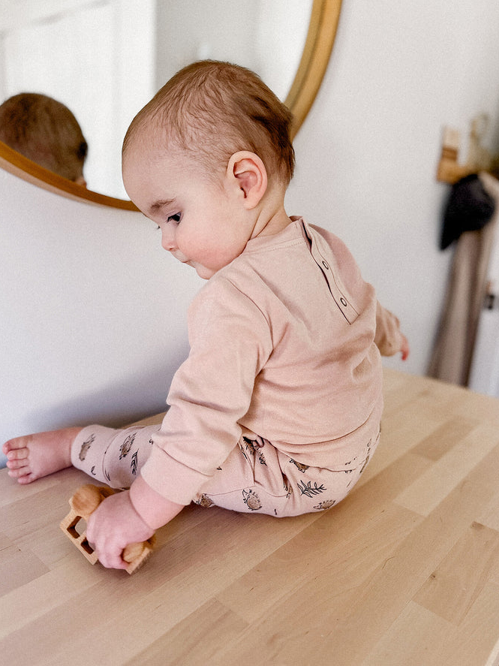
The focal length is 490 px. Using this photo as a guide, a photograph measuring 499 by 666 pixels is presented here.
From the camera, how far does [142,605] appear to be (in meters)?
0.48

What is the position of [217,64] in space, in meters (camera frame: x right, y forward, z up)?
(-0.04, 0.56, 0.31)

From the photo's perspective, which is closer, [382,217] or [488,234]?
[382,217]

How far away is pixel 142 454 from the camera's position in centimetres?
63

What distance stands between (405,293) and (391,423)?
0.64 meters

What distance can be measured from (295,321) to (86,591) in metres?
0.35

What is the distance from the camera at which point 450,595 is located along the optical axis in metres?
0.51

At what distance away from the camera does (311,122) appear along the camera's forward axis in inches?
37.7

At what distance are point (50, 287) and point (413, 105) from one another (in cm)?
98

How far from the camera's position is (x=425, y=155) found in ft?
4.26

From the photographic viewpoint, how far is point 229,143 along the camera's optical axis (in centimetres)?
53

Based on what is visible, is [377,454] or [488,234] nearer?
[377,454]

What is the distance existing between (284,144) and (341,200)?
528 mm

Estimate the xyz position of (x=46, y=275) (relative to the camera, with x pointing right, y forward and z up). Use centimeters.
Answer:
(-28, 67, 8)

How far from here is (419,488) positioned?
71 cm

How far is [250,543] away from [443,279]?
4.35 ft

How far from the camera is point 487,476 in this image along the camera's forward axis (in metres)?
0.75

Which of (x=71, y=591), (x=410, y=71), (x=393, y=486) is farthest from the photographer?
(x=410, y=71)

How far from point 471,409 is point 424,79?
80cm

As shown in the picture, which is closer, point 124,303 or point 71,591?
point 71,591

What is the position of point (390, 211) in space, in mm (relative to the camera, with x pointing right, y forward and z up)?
(359, 1251, 310)

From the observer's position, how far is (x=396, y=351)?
2.84 feet

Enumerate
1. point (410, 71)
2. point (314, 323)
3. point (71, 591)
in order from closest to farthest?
1. point (71, 591)
2. point (314, 323)
3. point (410, 71)
